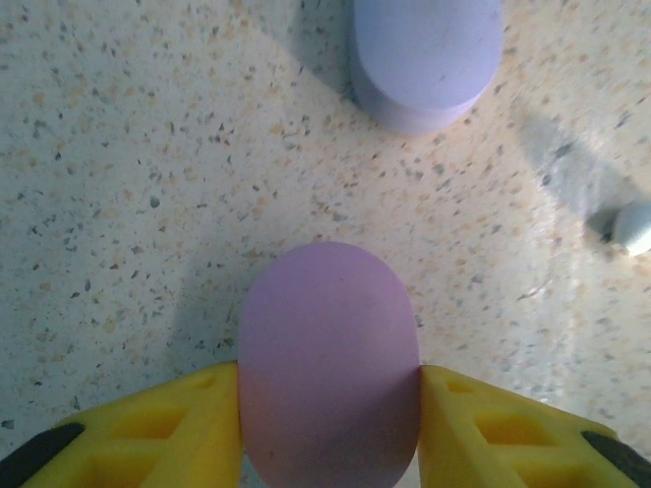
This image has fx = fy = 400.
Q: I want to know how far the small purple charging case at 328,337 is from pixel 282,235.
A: 4.6 centimeters.
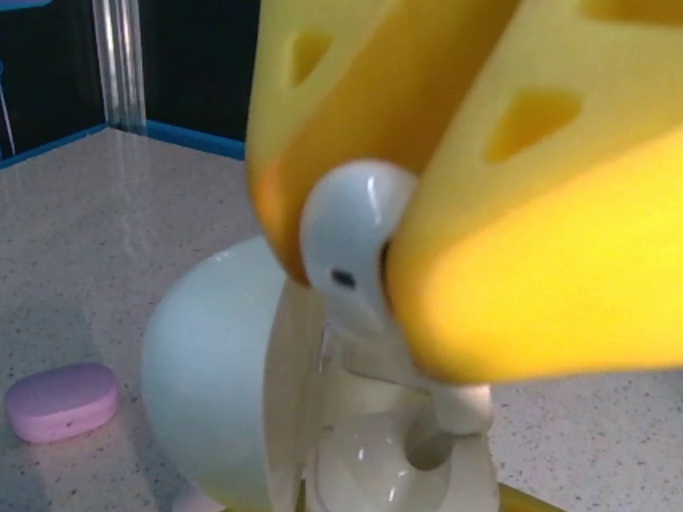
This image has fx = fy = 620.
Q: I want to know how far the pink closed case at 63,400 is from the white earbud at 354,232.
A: 35.7 centimeters.
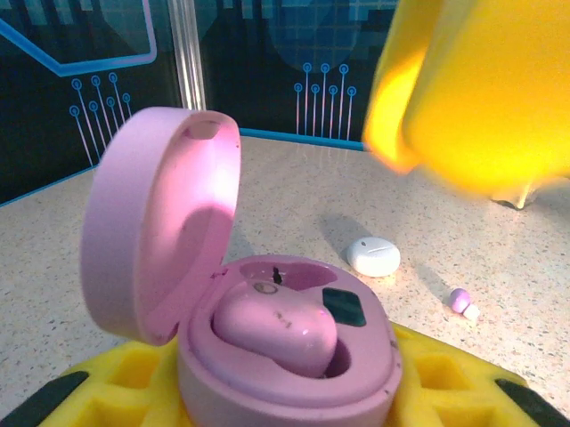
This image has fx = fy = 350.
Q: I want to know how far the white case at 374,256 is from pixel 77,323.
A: 25.7 centimeters.
